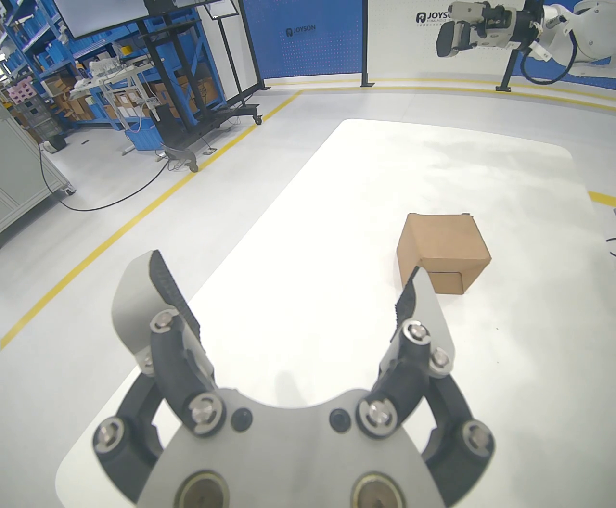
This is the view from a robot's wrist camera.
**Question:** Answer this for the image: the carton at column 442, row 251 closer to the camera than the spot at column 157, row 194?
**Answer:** Yes.

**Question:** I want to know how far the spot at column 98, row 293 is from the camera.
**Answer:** 124.9 cm.

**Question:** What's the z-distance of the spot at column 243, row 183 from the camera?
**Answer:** 172.7 cm.

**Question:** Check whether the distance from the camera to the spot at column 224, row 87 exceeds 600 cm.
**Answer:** No.

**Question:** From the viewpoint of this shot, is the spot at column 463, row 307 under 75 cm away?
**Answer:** Yes.

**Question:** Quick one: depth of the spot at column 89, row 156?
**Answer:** 278.0 cm.

